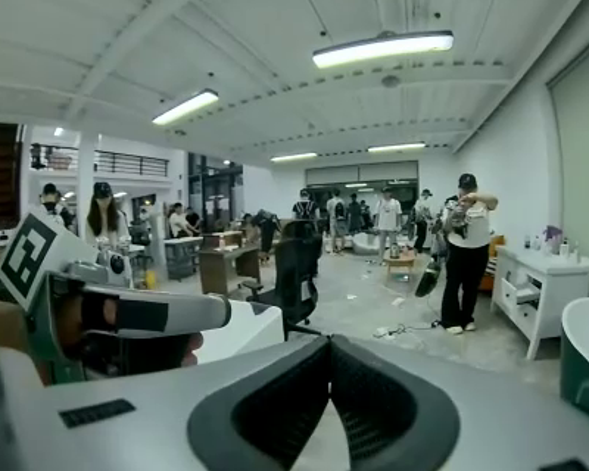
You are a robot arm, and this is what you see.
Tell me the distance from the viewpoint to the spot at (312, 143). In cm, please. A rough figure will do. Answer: 448 cm
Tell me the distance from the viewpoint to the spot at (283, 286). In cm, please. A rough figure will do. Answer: 170 cm
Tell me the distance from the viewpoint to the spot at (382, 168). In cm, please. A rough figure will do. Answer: 437 cm
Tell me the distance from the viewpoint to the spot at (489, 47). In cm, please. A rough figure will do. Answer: 126 cm
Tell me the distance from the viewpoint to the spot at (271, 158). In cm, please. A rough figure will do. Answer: 457 cm
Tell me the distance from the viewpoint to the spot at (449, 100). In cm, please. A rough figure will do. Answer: 254 cm
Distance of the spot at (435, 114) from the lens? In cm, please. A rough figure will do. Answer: 311 cm
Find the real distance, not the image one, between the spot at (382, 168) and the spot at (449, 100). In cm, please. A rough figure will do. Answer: 199 cm
